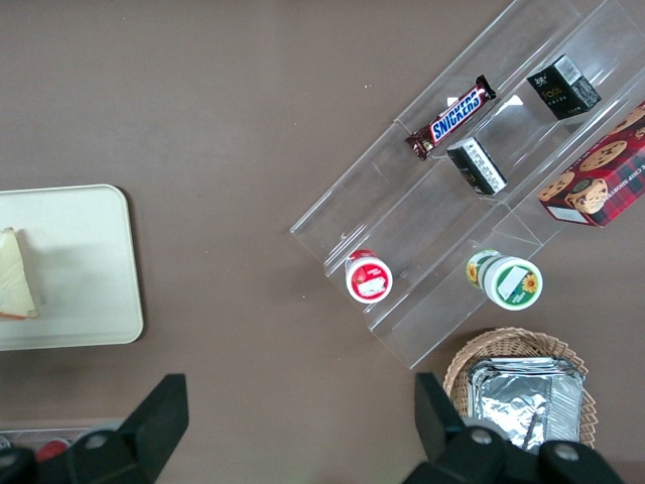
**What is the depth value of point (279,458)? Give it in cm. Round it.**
68cm

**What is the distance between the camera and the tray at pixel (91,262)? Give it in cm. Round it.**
63cm

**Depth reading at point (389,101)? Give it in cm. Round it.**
59cm

